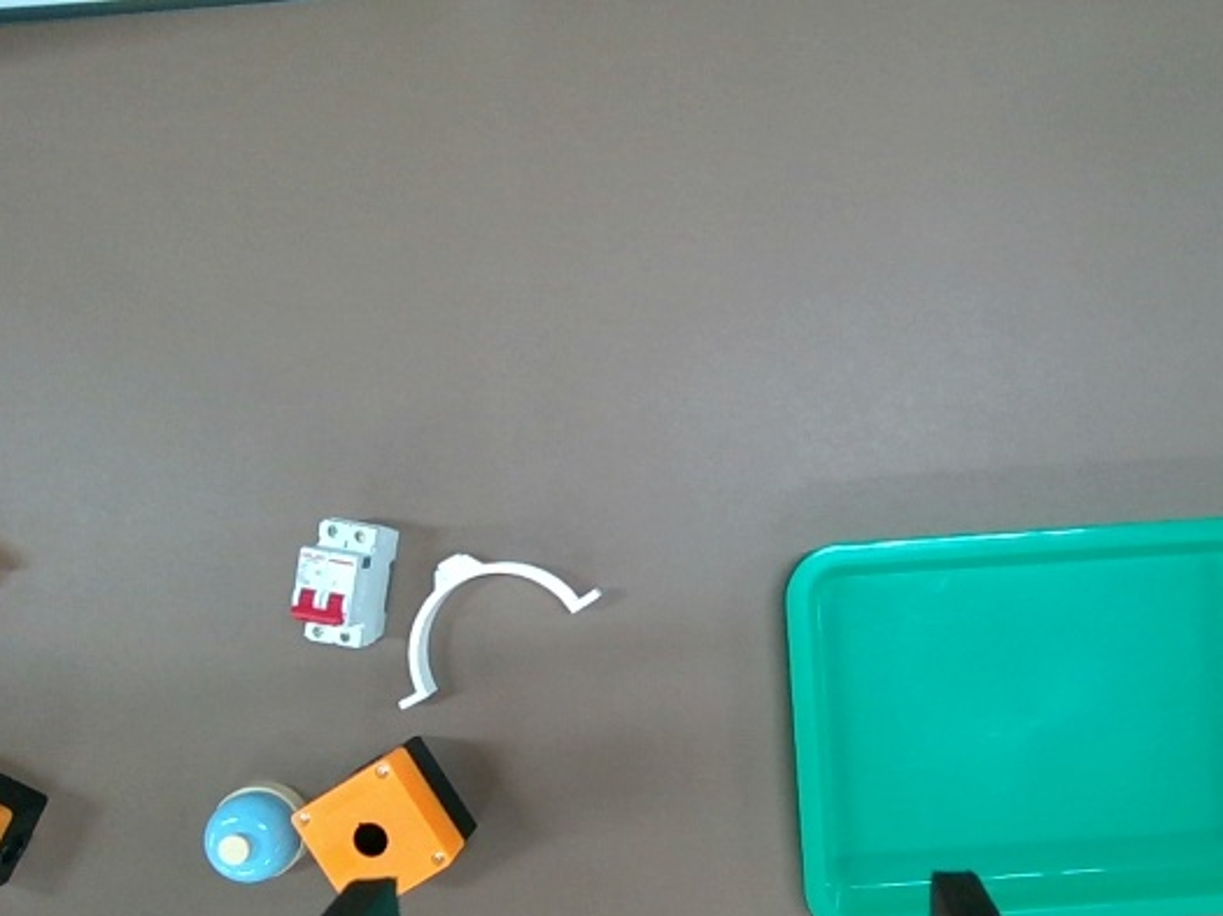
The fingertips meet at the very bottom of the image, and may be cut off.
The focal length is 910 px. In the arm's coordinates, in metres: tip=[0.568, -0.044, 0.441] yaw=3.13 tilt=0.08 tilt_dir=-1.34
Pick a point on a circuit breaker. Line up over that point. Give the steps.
Circuit breaker: at (343, 586)
Where the gripper would land: (716, 622)
Gap right in the picture ≈ -0.224 m
Gap up in the picture ≈ 0.032 m
Picture right, in the arm's axes = (cos(yaw), sin(yaw)) = (cos(3.13), sin(3.13)) = (-1.000, 0.012)
Picture up, in the arm's axes = (-sin(yaw), cos(yaw)) = (-0.012, -1.000)
Move = gap right × picture right + gap up × picture up = -0.224 × (-1.000, 0.012) + 0.032 × (-0.012, -1.000) = (0.224, -0.035) m
Goal = tip + move = (0.568, -0.044) + (0.224, -0.035) = (0.792, -0.079) m
Distance to move = √(0.224² + (-0.035)²) = 0.227 m
Lined up before moving (within 0.02 m)? 0.227 ≥ 0.02, so no
